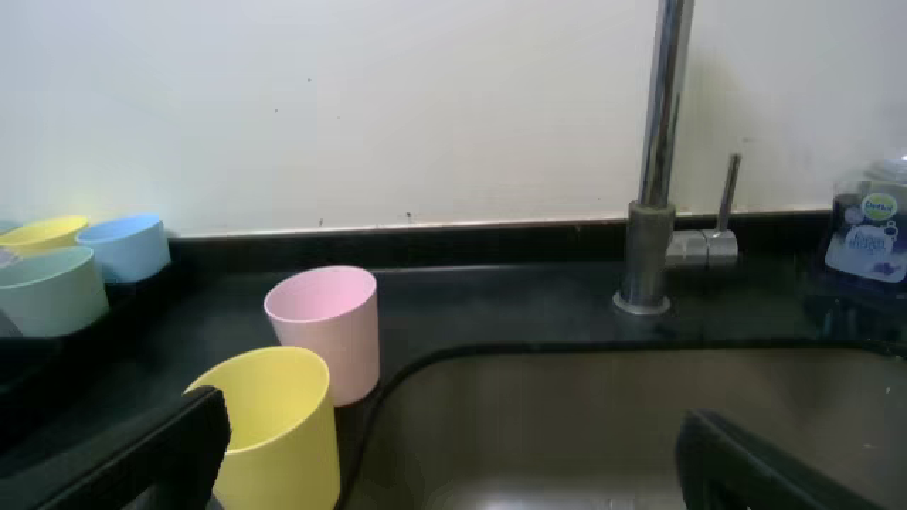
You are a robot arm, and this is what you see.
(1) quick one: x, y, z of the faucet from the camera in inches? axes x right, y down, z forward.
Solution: (7.1, -0.4, 15.6)
